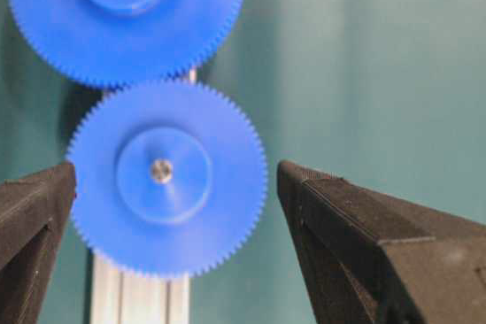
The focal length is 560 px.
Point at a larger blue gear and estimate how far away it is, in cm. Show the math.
Pixel: (173, 229)
Opposite edges: (161, 83), (176, 277)
Size in the image = √((176 − 161)² + (277 − 83)²) = 195 px
Actual size ≈ 11.8 cm
Distance from the camera = focal length × actual size ÷ size in the image = 560 × 11.8 ÷ 195 = 33.9 cm
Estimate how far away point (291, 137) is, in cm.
39.4
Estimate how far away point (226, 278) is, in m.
0.38
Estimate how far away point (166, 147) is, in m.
0.33
